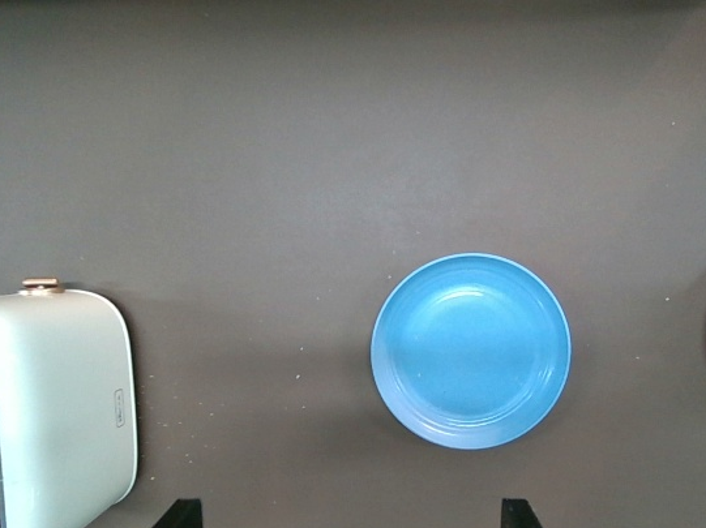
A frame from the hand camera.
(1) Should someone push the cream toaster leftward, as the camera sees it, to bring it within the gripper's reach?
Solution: no
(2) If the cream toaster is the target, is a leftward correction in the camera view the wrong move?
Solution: no
